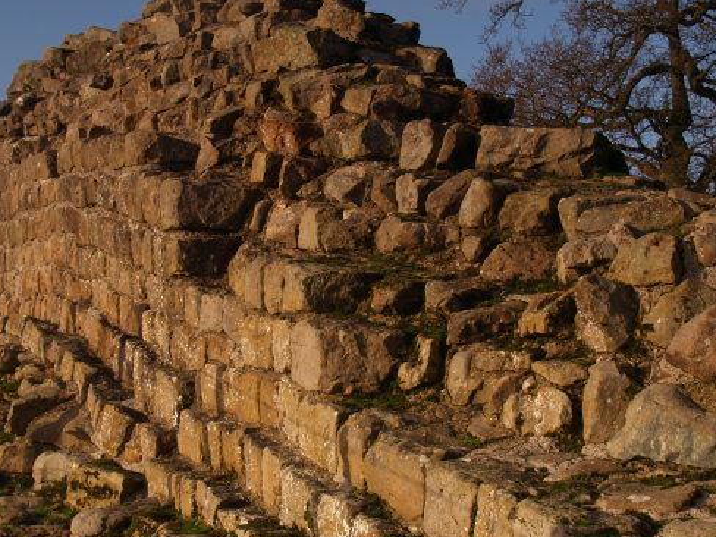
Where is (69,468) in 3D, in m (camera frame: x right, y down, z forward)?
(-2.31, 1.60, 8.58)

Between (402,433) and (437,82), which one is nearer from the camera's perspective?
(402,433)

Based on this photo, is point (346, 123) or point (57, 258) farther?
point (57, 258)

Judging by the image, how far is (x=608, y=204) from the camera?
618 cm

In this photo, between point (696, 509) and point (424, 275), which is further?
point (424, 275)

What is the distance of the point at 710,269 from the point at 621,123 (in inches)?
383

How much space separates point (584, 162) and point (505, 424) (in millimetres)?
2620

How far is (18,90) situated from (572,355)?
41.5 ft

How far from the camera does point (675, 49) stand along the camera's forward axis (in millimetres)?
14148

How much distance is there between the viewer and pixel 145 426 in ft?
26.8

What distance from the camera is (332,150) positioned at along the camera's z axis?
329 inches

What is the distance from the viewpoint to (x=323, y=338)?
6293mm

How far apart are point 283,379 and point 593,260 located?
2.09 metres

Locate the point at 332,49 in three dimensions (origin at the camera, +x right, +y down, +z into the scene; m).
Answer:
(-0.22, -1.87, 9.41)

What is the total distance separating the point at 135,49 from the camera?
41.6 feet

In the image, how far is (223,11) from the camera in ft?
37.5

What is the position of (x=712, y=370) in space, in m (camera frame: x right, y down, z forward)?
(1.53, 0.44, 4.83)

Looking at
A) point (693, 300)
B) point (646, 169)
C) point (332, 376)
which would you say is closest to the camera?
point (693, 300)

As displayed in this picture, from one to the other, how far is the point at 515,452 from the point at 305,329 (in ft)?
5.82

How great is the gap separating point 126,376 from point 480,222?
374cm

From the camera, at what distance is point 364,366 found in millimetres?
6227

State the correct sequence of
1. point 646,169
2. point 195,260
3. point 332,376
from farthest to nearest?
point 646,169 → point 195,260 → point 332,376

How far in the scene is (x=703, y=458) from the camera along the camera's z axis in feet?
15.0
